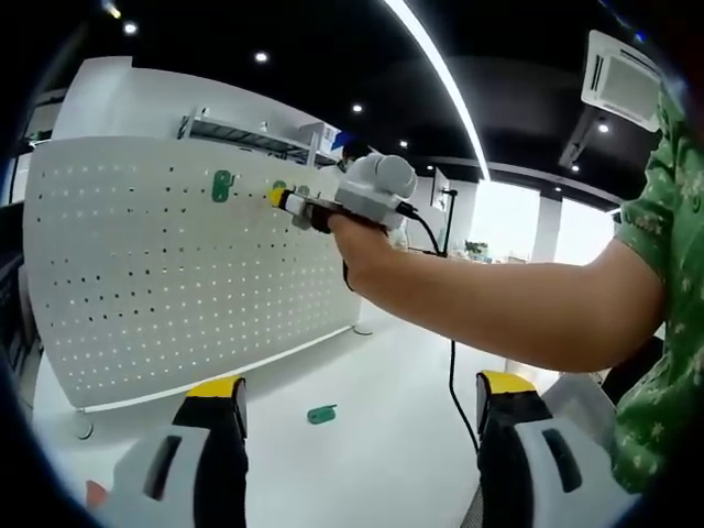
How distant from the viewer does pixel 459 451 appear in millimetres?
245

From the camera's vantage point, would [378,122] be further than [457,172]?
No

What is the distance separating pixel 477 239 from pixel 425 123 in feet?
9.80

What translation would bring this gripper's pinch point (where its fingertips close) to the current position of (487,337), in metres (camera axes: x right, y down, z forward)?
(0.107, 0.004, 0.037)

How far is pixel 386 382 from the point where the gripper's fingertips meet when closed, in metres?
0.34

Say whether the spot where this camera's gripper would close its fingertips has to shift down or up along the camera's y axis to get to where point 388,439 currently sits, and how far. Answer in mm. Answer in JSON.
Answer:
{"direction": "down", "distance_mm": 200}

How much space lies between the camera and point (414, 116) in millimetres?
3166

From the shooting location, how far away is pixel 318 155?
2694mm

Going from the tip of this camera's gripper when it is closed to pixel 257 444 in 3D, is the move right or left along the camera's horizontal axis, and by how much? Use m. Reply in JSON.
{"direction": "left", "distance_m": 0.131}

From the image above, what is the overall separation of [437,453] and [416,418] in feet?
0.27

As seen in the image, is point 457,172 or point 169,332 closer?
point 169,332

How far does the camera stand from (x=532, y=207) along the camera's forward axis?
4.29 metres

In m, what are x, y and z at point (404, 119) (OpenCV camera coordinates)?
(0.794, -2.580, 3.341)

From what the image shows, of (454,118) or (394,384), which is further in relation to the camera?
(454,118)

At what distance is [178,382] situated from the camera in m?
0.26

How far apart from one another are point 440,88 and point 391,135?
77.48 inches

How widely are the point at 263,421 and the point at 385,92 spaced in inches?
142.08

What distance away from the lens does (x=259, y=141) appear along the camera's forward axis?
2.21 m

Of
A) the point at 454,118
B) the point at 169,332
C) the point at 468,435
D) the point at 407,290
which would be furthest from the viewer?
the point at 454,118

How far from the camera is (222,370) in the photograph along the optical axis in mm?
327

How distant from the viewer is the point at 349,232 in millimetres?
238

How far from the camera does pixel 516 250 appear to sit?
4570mm

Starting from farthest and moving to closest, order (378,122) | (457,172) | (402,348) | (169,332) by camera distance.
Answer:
(457,172) > (378,122) > (402,348) > (169,332)

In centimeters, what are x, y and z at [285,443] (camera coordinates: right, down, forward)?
(-9.8, 23.6, 23.9)

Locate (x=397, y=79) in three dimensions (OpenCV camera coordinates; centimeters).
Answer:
(50.5, -241.8, 220.1)

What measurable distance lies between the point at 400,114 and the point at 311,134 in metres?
1.72

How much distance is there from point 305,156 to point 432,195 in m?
1.89
